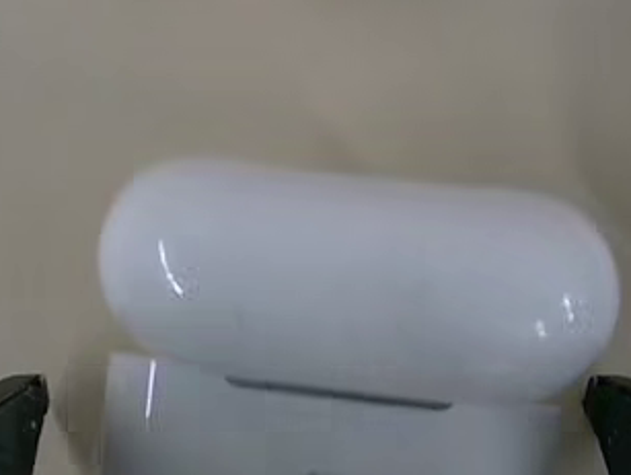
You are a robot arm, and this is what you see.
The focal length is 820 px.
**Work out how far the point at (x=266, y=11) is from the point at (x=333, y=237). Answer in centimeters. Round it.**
5

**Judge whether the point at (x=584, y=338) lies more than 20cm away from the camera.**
nope

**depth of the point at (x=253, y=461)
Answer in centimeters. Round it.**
9

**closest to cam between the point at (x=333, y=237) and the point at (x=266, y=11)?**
point at (x=333, y=237)

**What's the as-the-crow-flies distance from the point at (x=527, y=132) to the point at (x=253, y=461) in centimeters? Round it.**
6

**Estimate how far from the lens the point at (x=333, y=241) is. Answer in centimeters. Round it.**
8

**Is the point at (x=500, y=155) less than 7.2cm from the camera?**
nope

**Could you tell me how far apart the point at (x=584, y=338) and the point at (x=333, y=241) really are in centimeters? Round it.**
3

